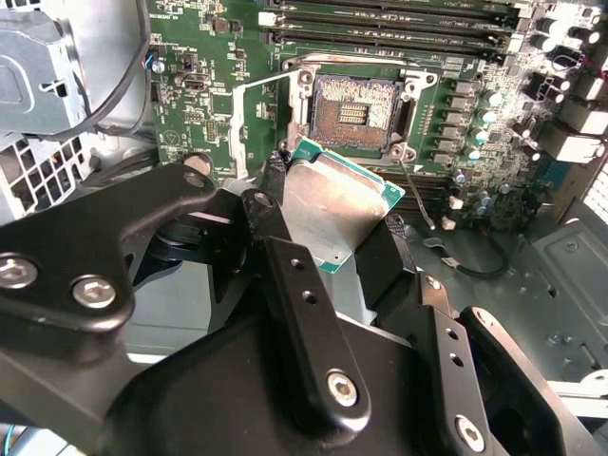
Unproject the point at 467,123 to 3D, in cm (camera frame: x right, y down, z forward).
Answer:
(11.8, -7.3, 26.7)

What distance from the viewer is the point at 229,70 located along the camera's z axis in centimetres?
25.1

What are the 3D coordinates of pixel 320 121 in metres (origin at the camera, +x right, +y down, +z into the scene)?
(0.013, -0.074, 0.265)

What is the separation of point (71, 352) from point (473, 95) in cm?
27.2

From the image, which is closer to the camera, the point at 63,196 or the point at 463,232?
the point at 63,196

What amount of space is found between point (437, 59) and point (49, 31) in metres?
0.218

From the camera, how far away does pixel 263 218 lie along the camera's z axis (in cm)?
10.8

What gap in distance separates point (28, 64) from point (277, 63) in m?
0.137

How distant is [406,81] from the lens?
248 millimetres

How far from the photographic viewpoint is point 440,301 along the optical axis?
11.2cm

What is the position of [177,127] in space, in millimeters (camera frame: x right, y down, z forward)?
(-92, -72, 275)

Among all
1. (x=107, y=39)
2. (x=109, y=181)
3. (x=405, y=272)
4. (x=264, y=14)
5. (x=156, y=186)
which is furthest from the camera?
(x=109, y=181)

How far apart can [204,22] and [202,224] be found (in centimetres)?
18.2

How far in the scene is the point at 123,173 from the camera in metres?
0.308

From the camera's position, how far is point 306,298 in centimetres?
8.2

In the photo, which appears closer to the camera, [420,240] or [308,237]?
[308,237]

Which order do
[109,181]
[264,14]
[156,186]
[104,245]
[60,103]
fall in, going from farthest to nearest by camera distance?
[109,181] > [264,14] > [60,103] > [156,186] > [104,245]

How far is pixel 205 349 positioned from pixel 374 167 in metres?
0.243

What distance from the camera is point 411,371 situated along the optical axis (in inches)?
3.28

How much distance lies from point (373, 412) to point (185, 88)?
24.7 cm

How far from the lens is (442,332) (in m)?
0.093

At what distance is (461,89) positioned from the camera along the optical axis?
0.822 ft
